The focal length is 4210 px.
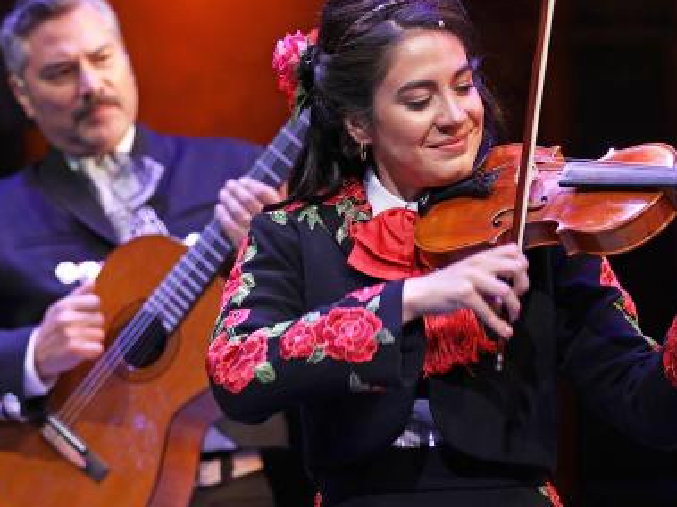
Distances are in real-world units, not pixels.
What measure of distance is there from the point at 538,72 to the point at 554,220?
181mm

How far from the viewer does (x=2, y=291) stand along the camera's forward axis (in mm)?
7196

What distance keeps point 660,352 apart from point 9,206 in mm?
2468

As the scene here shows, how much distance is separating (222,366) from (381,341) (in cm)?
28

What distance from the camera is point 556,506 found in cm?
503

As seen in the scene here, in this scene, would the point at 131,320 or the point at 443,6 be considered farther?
the point at 131,320

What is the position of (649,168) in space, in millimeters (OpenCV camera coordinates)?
(349, -95, 4731)

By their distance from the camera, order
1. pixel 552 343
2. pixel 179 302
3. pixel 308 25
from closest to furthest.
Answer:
pixel 552 343 < pixel 179 302 < pixel 308 25

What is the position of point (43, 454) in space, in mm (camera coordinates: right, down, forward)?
(-490, 335, 7029)

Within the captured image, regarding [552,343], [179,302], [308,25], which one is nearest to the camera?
[552,343]

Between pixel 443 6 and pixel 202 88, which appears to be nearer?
pixel 443 6

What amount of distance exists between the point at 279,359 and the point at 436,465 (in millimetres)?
264

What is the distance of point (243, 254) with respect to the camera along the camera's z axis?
201 inches

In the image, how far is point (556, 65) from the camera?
1253cm

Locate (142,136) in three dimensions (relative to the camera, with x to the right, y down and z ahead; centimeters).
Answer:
(-34, -20, 731)

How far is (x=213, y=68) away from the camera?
14.9 metres

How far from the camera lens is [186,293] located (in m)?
6.71

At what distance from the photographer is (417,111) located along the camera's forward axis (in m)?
4.95

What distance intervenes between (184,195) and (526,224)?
2.47 m

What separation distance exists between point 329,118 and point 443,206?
0.30m

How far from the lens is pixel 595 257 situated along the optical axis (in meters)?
5.12

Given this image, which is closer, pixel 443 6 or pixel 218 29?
pixel 443 6

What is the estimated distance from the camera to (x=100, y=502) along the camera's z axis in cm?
676
